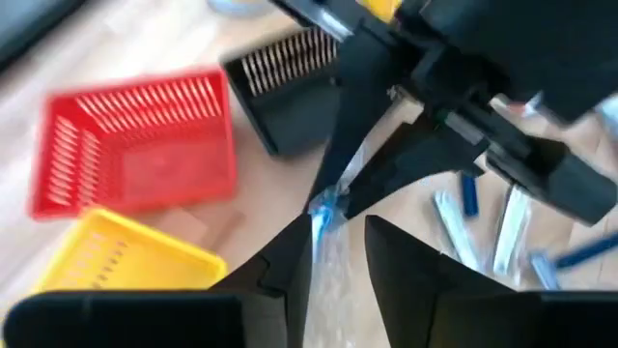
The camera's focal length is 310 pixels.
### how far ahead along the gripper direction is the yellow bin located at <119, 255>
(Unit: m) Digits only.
0.122

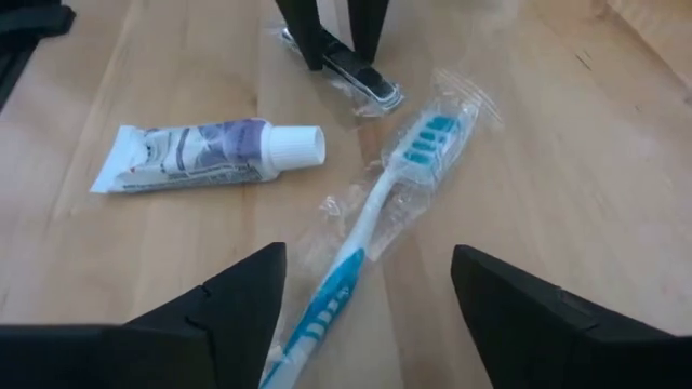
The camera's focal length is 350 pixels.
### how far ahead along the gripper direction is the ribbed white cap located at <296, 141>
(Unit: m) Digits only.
0.035

